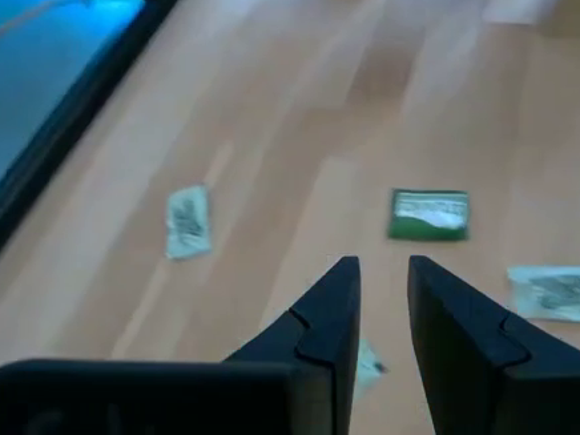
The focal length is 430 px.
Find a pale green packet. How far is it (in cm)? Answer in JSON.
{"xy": [188, 224], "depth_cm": 33.6}
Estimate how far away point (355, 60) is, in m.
0.398
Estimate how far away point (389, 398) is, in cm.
25.1
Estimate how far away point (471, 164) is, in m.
0.321
